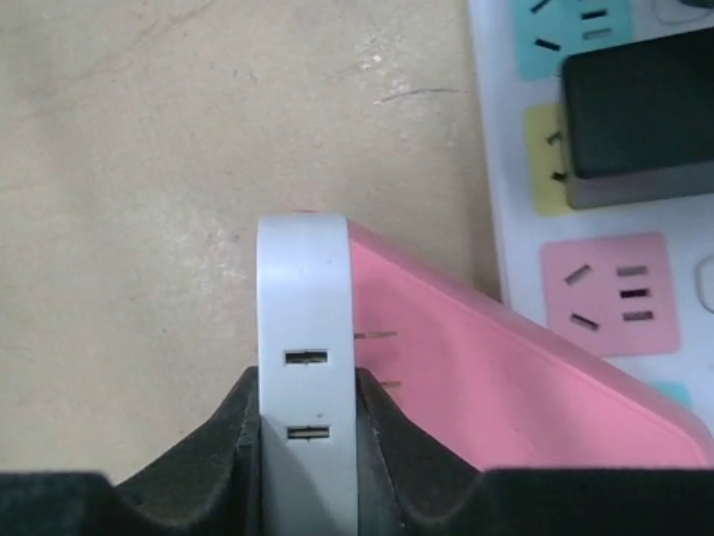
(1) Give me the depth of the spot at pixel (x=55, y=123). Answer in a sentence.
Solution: It's roughly 28.4 cm from the lens.
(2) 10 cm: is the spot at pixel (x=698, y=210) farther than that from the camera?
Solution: yes
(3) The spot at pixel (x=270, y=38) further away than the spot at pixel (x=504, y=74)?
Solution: yes
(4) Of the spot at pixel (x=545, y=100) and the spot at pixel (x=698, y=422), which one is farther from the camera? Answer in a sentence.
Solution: The spot at pixel (x=545, y=100) is more distant.
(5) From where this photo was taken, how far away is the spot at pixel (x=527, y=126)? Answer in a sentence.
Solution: It's roughly 19.8 cm from the lens.
